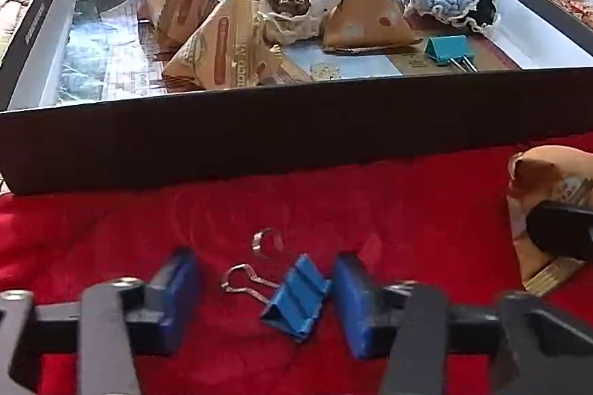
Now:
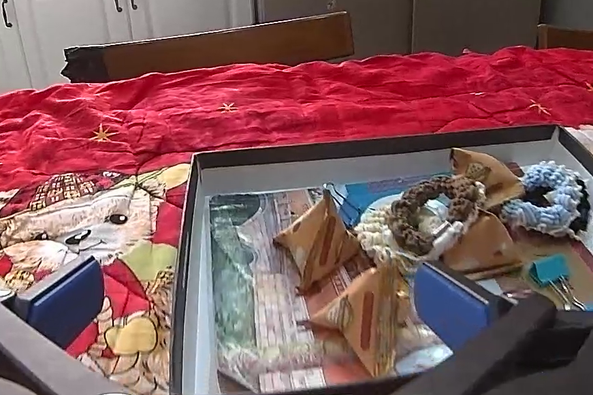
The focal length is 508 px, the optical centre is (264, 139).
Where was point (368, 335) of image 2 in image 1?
[223, 70]
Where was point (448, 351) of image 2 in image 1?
hidden
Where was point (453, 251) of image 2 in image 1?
[334, 19]
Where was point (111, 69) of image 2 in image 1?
out of view
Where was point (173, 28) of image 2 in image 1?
out of view
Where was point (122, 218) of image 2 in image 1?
out of view
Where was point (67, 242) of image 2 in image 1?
out of view
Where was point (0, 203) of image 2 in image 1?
out of view
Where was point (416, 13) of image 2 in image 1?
out of view
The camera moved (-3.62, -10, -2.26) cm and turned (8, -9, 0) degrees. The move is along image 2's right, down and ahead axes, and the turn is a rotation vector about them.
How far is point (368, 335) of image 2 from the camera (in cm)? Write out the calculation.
In image 1: (223, 70)
Lens distortion: too large to triangulate
Depth ≈ 24.0 cm
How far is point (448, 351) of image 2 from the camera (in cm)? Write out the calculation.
In image 1: hidden, so can't triangulate
Depth ≈ 25.1 cm
